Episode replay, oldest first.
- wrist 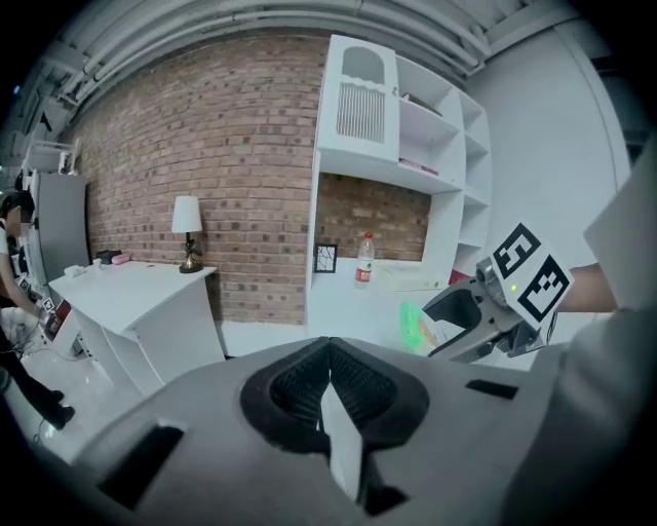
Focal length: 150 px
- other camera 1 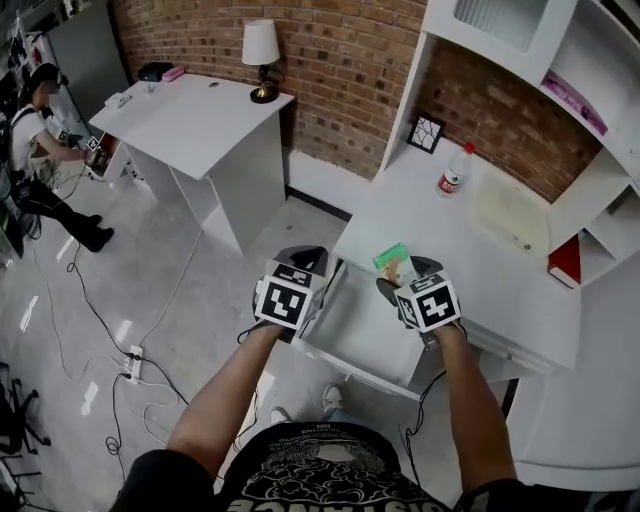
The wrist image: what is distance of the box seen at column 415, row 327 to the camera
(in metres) 0.169
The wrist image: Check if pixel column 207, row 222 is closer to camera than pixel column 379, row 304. No.
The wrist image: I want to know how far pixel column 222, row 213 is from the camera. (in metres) 0.726
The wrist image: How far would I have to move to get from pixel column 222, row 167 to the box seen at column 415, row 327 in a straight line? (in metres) 1.025
